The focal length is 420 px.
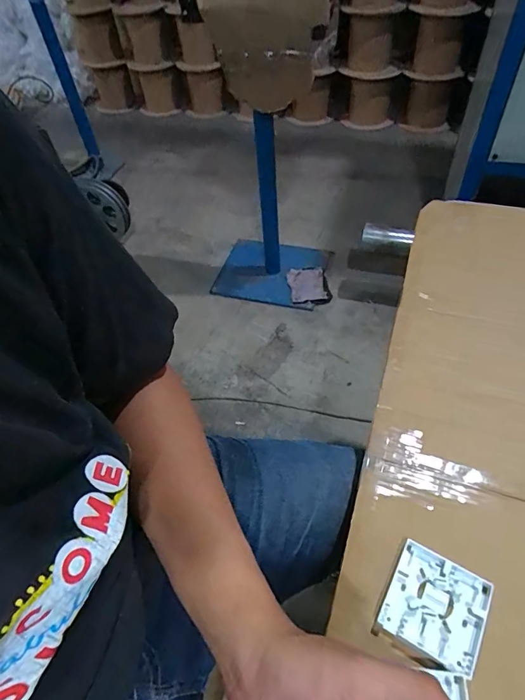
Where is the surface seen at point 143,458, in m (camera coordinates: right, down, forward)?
(-0.095, 0.087, 0.339)

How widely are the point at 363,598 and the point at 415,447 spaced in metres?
0.183

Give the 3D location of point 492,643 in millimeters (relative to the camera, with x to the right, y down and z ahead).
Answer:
(230, 293, 423)

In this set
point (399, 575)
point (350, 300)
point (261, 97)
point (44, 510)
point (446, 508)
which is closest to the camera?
point (44, 510)

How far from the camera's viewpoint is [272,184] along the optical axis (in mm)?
1519

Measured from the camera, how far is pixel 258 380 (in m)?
1.486

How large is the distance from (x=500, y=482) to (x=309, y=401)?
940 millimetres

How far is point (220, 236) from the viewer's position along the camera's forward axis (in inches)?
79.15

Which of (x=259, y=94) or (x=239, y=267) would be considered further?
(x=239, y=267)

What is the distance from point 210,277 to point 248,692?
1796 millimetres

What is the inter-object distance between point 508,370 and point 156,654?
0.534 meters

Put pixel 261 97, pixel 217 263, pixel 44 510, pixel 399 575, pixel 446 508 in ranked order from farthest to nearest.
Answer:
pixel 217 263 > pixel 261 97 > pixel 446 508 > pixel 399 575 > pixel 44 510

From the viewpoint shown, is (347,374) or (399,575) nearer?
(399,575)

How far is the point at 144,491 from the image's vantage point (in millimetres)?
340

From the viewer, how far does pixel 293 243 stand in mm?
2017

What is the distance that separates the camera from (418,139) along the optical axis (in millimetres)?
2346

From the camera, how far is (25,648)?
21.7 cm

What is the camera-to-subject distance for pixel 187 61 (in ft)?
7.929

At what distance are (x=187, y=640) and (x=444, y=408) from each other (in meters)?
0.396

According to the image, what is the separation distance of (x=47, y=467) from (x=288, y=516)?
11.67 inches

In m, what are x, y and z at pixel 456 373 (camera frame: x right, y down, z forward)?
(0.270, 0.033, 0.588)

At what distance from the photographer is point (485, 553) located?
1.503ft

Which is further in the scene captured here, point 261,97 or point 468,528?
point 261,97
